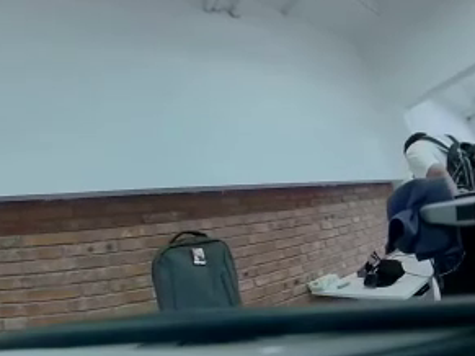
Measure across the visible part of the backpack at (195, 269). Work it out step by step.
Physical size: about 28.0 cm
Edges: (152, 272), (235, 268)
Apparent size = sqrt((235 - 152)^2 + (272 - 268)^2) = 83 px
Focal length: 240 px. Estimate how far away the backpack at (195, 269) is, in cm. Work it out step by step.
Depth = focal length * physical size / apparent size = 240 * 28.0 / 83 = 81.0 cm
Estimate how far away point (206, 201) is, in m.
1.268
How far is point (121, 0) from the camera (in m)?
1.215
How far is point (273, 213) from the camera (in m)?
1.413
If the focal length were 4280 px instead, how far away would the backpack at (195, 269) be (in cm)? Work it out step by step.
Depth = focal length * physical size / apparent size = 4280 * 28.0 / 83 = 1443.9 cm
